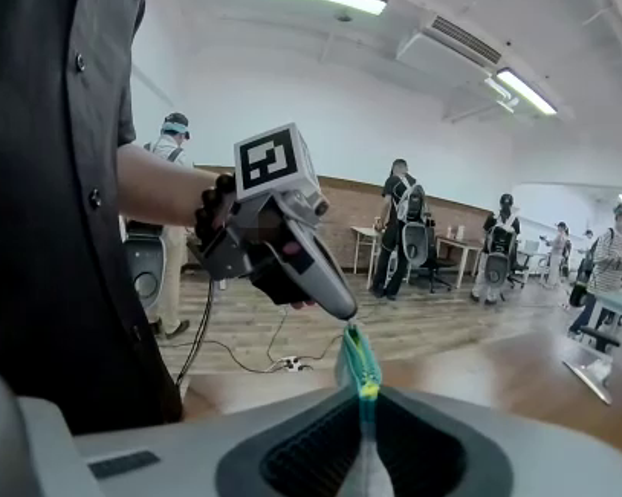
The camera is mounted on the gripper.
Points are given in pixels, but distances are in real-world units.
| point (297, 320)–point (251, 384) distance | 1.8 m |
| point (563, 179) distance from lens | 2.3 m |
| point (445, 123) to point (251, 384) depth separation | 2.7 m |
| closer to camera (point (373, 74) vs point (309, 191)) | point (309, 191) |
